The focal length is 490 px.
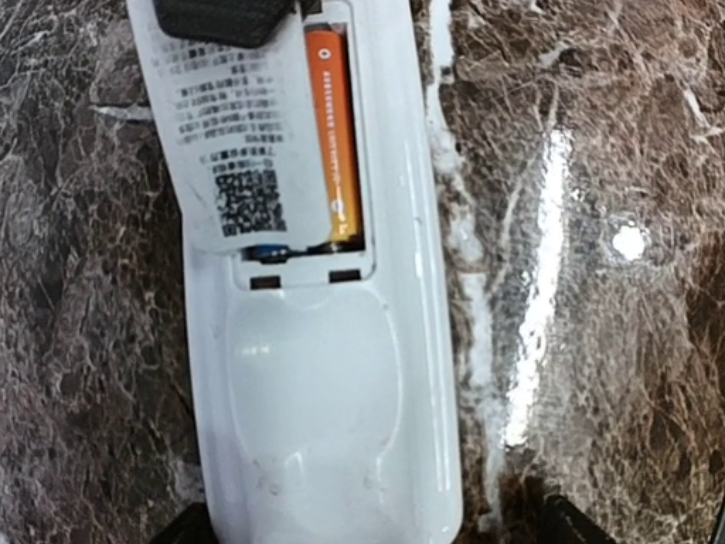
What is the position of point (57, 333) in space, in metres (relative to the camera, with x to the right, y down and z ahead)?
(-0.074, 0.015, 0.101)

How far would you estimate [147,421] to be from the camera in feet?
0.32

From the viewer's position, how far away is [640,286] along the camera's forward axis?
10.0 cm

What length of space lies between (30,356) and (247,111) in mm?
88

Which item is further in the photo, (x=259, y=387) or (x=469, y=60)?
(x=469, y=60)

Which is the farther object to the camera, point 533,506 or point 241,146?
point 533,506

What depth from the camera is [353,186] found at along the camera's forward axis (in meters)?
0.09

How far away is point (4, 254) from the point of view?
0.339 ft

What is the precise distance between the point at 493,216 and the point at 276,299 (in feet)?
0.17

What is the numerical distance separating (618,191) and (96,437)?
0.444 feet

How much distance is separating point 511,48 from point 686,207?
0.192 ft

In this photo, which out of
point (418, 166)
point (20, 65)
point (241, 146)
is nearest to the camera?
point (241, 146)

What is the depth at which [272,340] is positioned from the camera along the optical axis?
0.260 ft

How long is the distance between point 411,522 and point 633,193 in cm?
8.7

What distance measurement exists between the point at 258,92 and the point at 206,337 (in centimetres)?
4.4

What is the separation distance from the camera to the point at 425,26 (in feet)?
0.35

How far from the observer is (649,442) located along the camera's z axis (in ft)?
0.31

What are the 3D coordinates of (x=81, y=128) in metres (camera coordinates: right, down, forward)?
(-0.072, -0.037, 0.106)

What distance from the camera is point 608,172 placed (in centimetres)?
10.3

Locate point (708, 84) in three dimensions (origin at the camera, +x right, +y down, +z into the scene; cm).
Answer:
(9.7, -5.2, 10.5)

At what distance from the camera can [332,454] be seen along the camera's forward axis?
0.252ft

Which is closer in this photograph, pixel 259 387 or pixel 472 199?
pixel 259 387

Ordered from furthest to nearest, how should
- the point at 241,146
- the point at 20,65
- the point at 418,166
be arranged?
the point at 20,65
the point at 418,166
the point at 241,146
